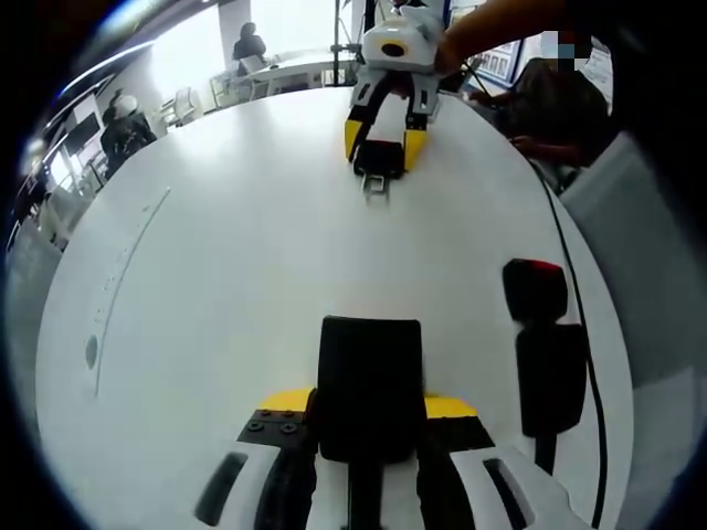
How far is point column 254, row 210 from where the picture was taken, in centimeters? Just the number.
19.5
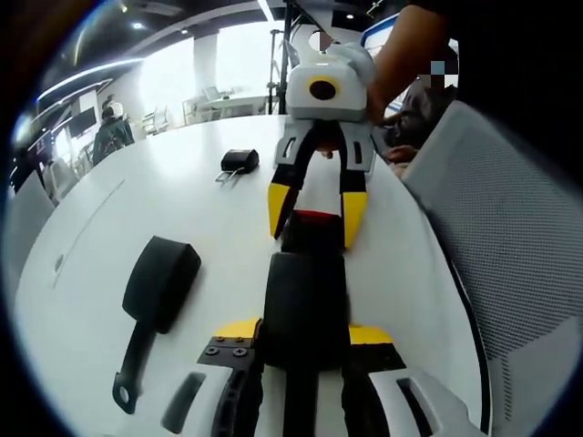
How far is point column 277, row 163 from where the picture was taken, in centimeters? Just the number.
17.9
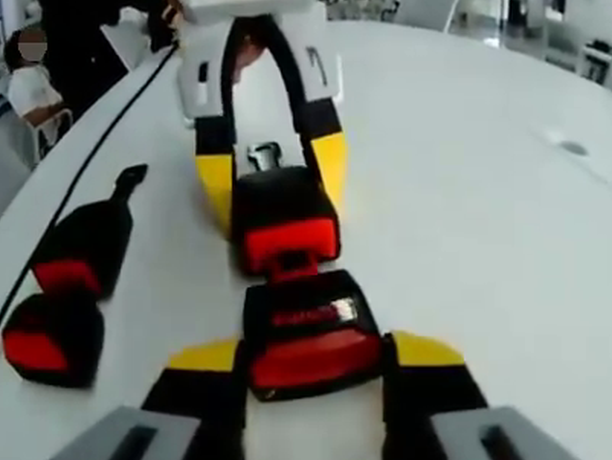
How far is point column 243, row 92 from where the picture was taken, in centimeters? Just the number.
43.1
